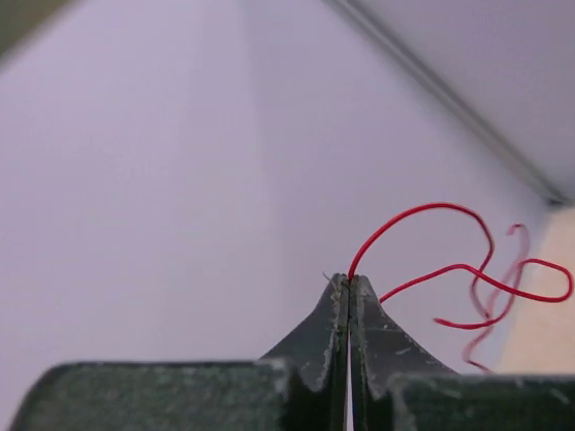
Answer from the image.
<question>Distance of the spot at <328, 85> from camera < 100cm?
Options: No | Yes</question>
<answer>Yes</answer>
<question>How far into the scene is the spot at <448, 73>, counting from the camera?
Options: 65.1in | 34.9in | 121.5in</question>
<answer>34.9in</answer>
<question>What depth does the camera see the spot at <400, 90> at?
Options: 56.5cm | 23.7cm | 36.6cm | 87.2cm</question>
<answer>87.2cm</answer>
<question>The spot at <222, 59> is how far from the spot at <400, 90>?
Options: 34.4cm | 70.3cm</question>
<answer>34.4cm</answer>
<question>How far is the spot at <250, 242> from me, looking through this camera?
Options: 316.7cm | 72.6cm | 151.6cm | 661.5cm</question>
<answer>72.6cm</answer>
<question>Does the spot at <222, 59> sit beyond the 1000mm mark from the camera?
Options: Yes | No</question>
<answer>No</answer>
